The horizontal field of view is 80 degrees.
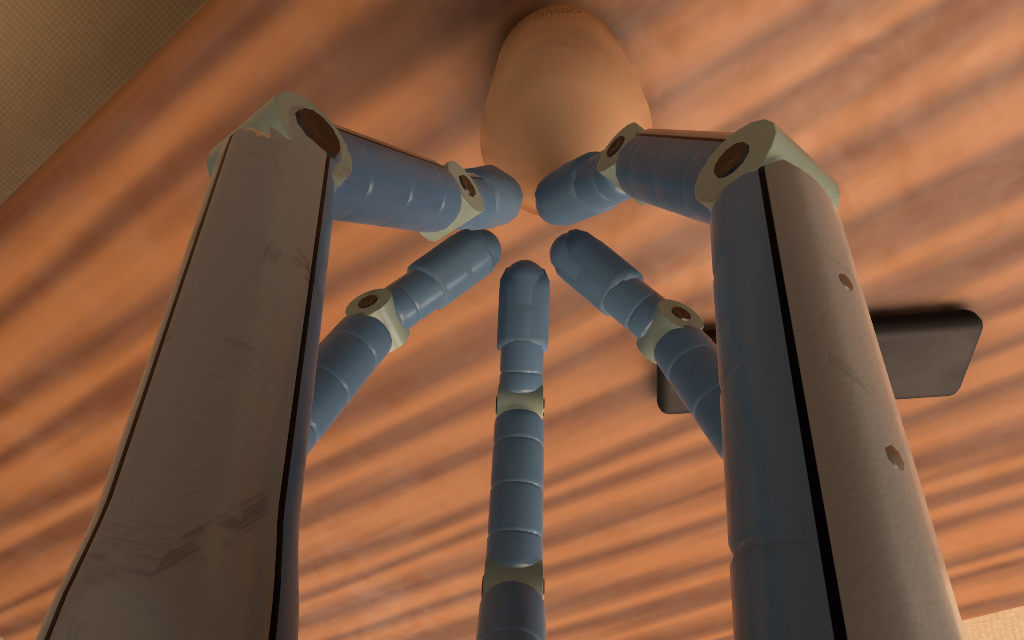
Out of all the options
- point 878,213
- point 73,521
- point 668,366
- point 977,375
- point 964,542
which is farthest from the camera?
point 73,521

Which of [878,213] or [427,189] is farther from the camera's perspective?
[878,213]

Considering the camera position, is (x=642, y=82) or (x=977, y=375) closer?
(x=642, y=82)

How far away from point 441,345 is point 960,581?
0.477m

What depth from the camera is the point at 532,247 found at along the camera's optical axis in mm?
339

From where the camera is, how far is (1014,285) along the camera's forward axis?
0.339 metres

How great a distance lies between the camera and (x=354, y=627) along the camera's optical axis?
590mm

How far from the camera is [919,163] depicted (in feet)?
0.990

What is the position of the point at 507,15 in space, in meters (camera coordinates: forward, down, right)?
(0.271, -0.136, -0.002)

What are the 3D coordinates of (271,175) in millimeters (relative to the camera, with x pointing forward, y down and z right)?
(71, -17, -28)

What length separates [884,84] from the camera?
0.281 meters

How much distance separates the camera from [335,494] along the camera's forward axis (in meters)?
0.473

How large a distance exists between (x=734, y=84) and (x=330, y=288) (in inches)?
9.59

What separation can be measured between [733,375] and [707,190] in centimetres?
3.5

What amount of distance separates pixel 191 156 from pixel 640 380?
0.289 m

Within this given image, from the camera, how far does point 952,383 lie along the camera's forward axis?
0.359m

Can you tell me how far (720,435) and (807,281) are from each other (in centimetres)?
7.5

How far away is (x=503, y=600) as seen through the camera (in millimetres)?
132

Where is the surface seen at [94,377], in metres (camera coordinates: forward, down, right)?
(0.412, 0.039, -0.283)

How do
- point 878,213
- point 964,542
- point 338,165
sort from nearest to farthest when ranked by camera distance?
point 338,165 → point 878,213 → point 964,542

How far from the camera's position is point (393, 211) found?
0.338 ft

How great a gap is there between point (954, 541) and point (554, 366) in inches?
14.11

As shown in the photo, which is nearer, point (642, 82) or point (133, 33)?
point (642, 82)
